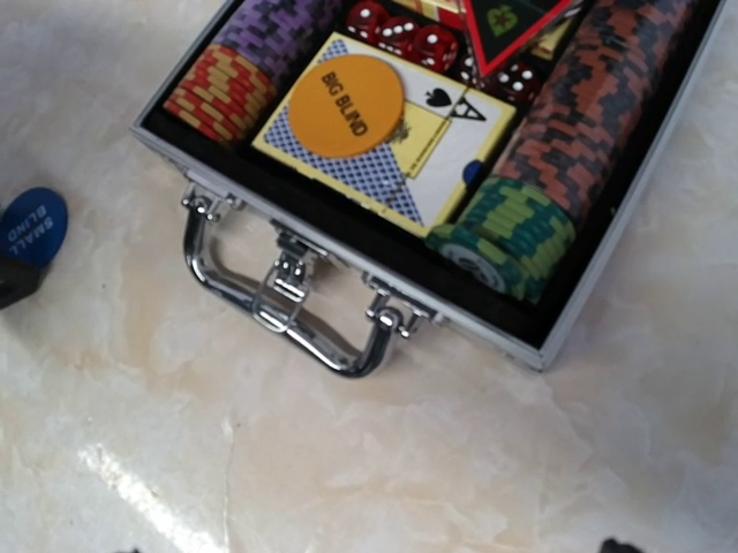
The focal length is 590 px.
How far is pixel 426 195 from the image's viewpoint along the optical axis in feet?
0.723

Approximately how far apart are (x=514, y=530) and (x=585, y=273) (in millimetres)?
98

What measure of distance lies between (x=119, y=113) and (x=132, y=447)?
0.577 feet

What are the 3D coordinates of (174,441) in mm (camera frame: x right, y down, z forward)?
(-81, 71, 243)

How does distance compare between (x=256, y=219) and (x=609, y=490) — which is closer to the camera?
(x=609, y=490)

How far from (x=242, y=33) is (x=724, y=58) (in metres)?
0.217

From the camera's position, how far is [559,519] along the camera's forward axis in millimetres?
202

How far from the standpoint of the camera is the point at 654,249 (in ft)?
0.724

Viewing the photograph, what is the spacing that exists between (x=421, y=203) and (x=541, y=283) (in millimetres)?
55

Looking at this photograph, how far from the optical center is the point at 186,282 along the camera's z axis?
0.262m

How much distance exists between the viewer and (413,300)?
8.05 inches

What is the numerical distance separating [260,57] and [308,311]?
0.361 feet

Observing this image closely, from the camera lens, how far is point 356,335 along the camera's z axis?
236 millimetres

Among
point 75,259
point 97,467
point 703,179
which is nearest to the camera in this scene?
point 703,179

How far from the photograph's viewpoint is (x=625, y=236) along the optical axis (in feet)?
0.737

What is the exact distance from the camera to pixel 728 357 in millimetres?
203

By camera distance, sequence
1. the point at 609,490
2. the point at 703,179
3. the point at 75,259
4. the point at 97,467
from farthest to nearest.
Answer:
the point at 75,259
the point at 97,467
the point at 703,179
the point at 609,490

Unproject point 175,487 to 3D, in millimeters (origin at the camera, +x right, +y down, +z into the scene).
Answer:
(-80, 90, 237)

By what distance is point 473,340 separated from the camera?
22.7 centimetres

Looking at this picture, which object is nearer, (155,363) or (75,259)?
(155,363)

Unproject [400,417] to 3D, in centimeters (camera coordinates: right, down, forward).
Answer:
(1.5, 5.5, 22.5)

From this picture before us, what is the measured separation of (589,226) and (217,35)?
17.7 centimetres
